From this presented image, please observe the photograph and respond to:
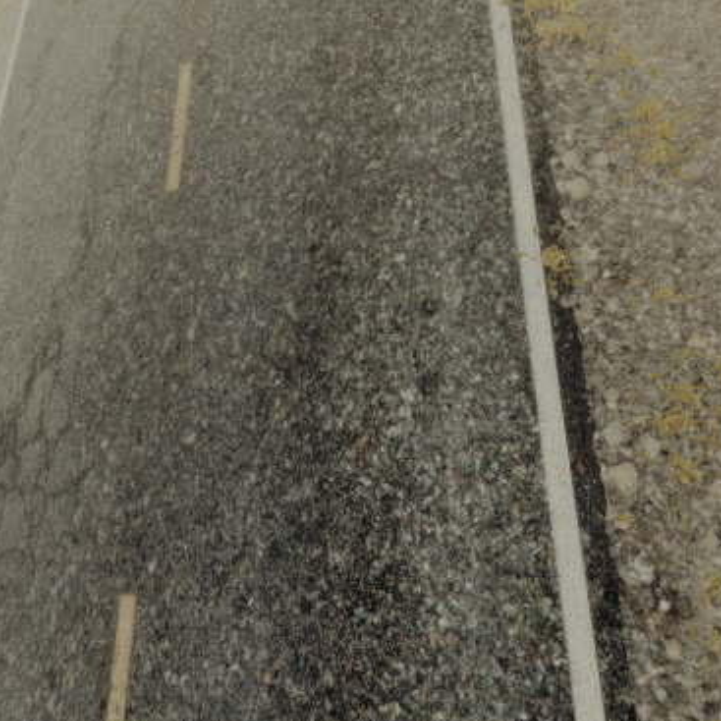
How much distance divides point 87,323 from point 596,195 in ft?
17.0

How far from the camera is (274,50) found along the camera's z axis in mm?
6735

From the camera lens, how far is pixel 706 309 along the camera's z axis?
14.9ft

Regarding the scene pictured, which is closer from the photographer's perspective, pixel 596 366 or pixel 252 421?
pixel 596 366

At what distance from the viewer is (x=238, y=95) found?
6.75 m

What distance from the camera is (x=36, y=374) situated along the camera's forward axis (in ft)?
22.3

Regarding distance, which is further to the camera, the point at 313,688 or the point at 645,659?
the point at 313,688

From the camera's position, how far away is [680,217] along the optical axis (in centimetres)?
479

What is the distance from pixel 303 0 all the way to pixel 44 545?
6312mm

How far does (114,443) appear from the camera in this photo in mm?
6020

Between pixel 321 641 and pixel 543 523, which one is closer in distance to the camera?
pixel 543 523

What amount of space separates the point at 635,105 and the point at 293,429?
3908 mm

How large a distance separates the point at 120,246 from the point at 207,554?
11.6ft

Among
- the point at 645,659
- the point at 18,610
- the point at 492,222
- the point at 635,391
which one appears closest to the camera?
the point at 645,659

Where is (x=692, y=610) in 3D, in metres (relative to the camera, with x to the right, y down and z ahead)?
(2.06, 1.54, 4.11)

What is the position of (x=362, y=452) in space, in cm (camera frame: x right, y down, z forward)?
(0, 72, 502)

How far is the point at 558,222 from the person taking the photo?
511 cm

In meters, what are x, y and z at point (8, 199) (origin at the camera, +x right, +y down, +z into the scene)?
(-4.70, -2.16, 8.09)

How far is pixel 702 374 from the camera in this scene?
14.6 ft

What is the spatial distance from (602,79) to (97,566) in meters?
6.18

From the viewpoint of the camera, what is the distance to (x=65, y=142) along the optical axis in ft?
25.8

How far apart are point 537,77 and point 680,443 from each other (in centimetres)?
336

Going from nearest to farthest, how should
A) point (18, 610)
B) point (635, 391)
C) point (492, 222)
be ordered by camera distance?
point (635, 391) < point (492, 222) < point (18, 610)
